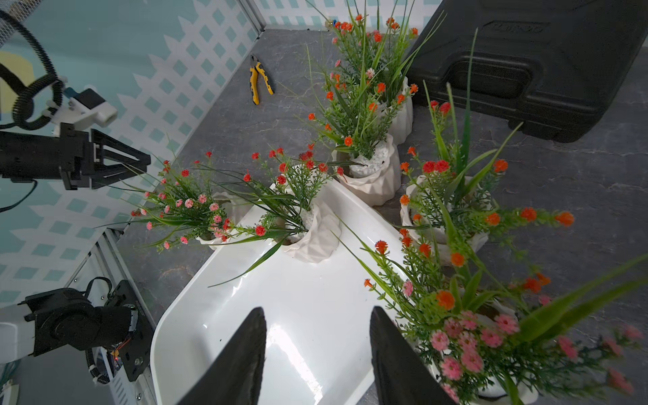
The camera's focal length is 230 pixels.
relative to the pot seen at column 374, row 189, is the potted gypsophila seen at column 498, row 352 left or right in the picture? right
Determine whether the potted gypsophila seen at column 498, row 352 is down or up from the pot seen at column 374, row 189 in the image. down
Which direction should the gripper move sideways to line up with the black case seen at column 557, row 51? right
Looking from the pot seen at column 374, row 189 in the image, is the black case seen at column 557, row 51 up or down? up
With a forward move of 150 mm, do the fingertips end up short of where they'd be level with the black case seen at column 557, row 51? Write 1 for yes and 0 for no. 1
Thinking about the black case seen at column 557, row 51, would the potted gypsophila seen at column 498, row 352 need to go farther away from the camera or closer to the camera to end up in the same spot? farther
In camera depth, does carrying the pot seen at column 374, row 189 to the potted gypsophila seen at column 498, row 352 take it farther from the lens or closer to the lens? closer
